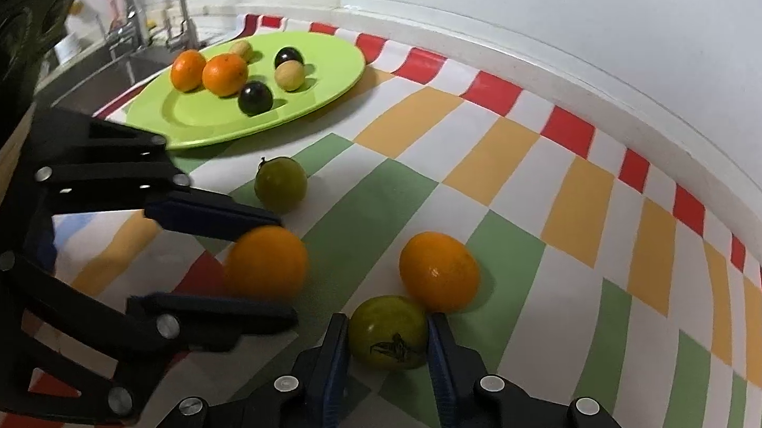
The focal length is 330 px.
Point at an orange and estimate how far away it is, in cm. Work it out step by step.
Position in the image: (440, 274)
Opposite edges: (407, 242), (471, 301)
Apparent span = √((471 - 407)² + (301 - 242)²) = 87 px
True span ≈ 3.5 cm
Depth = focal length · true span / apparent span = 330 · 3.5 / 87 = 13.3 cm
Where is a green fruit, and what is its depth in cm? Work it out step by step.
Position in the image: (387, 328)
Opposite edges: (348, 332), (427, 332)
Apparent span = 427 - 348 = 79 px
True span ≈ 2.7 cm
Depth = focal length · true span / apparent span = 330 · 2.7 / 79 = 11.3 cm
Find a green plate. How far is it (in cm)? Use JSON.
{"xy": [191, 119], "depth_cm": 21.6}
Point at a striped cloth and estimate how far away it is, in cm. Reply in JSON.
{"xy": [619, 292], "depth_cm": 14.7}
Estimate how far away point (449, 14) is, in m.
0.252
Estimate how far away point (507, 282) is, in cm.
14.8
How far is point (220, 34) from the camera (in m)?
0.383
